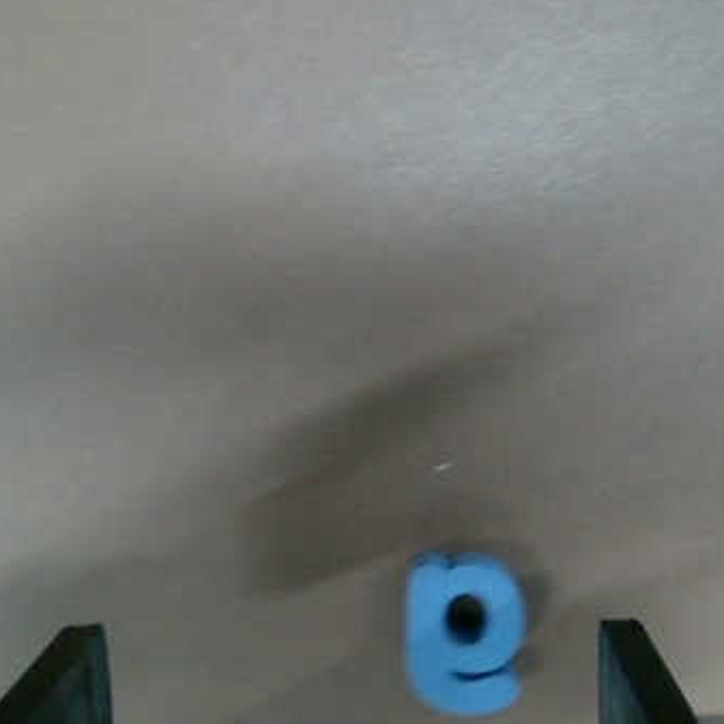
Check: the blue letter near (465,606) lies to the left of the end effector? Reply YES or NO.
=> NO.
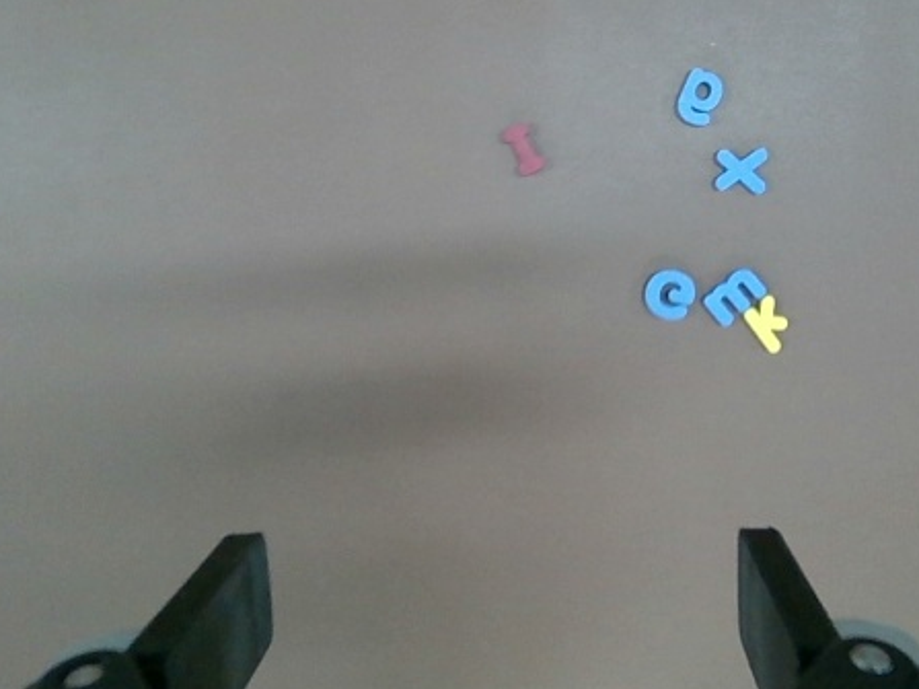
Check: the blue letter near (669,291) lies to the left of the end effector? Reply YES or NO.
=> NO.
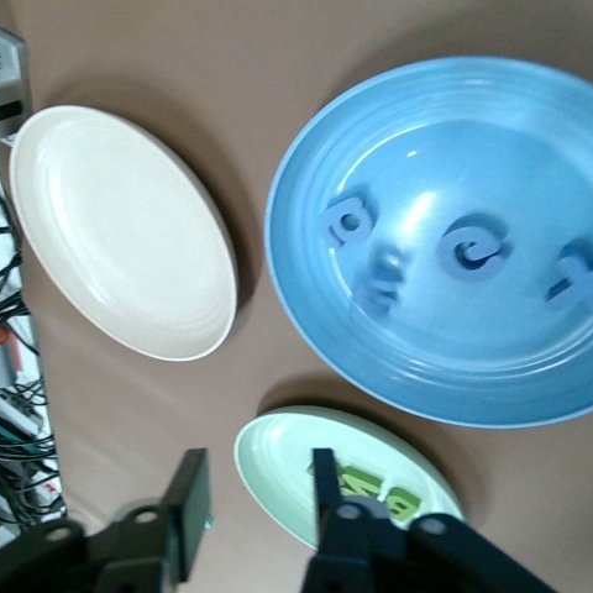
Check: the cream plate near (124,229) lies to the left of the end effector? Reply YES or NO.
=> YES.
